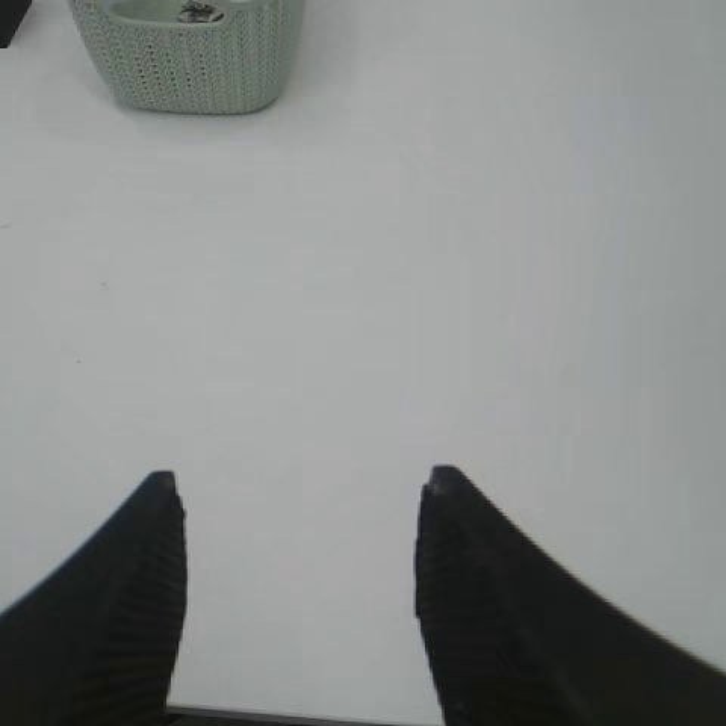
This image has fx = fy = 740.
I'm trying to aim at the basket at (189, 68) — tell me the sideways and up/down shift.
6.3 cm to the left, then 3.0 cm up
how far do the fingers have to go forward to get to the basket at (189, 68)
About 41.5 cm
